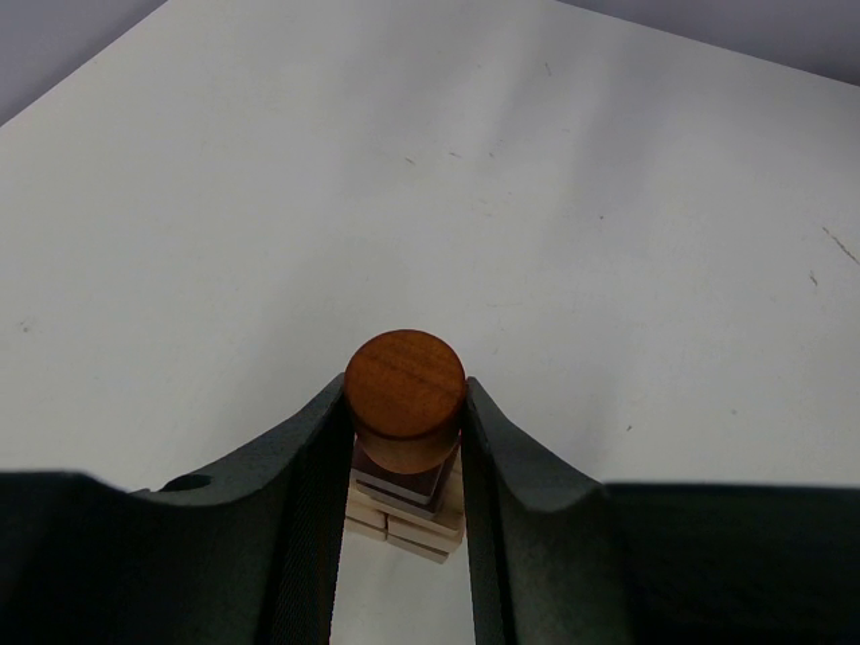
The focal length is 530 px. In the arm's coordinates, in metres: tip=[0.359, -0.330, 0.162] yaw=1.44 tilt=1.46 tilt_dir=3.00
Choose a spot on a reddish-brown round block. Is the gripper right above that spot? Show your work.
Reddish-brown round block: pixel (405, 386)
Where the gripper would land: (407, 388)
Offset right in the image ≈ -0.001 m
Offset up in the image ≈ -0.010 m
Image right, in the arm's axes = (cos(yaw), sin(yaw)) = (cos(1.44), sin(1.44)) = (0.130, 0.991)
Image up, in the arm's axes = (-sin(yaw), cos(yaw)) = (-0.991, 0.130)
Move = offset right * image right + offset up * image up = -0.001 * (0.130, 0.991) + (-0.010) * (-0.991, 0.130) = (0.010, -0.002) m
Target = tip + move = (0.359, -0.330) + (0.010, -0.002) = (0.369, -0.332) m
Distance to move = sqrt(0.010^2 + (-0.002)^2) = 0.010 m
Lined up (within 0.02 m)? 0.010 < 0.02, so yes
